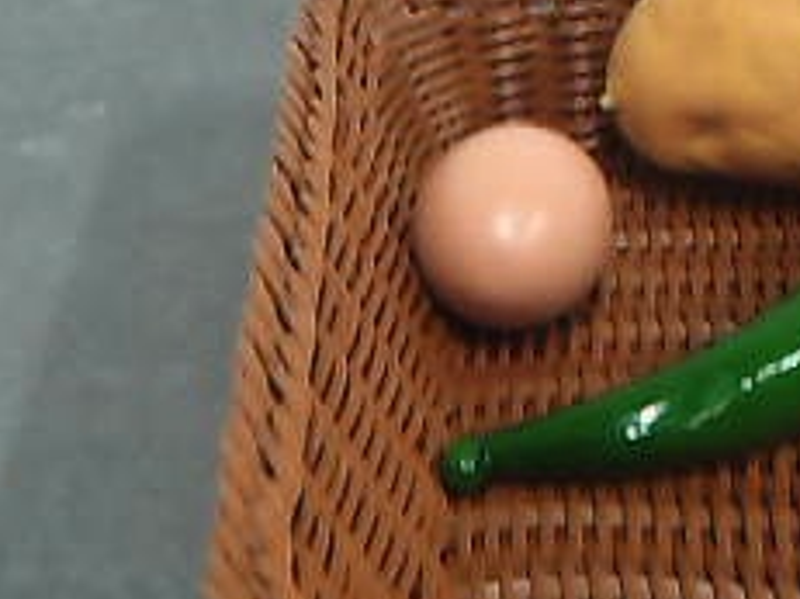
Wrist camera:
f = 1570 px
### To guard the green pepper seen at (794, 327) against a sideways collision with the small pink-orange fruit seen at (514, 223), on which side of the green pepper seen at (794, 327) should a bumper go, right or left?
left

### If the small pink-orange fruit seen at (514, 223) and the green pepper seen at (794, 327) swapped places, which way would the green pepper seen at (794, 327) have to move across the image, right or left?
left

